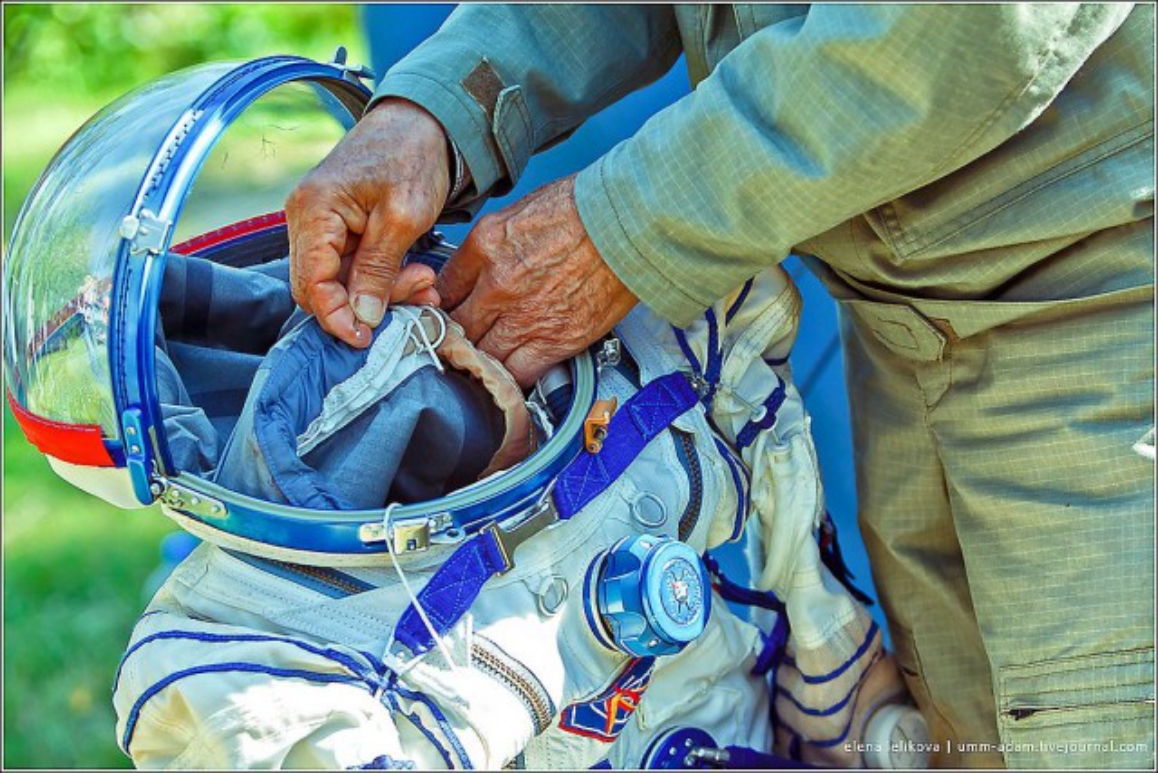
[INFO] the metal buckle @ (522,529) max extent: 0.05 m
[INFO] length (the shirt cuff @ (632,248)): 0.13 m
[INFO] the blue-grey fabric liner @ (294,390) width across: 0.23 m
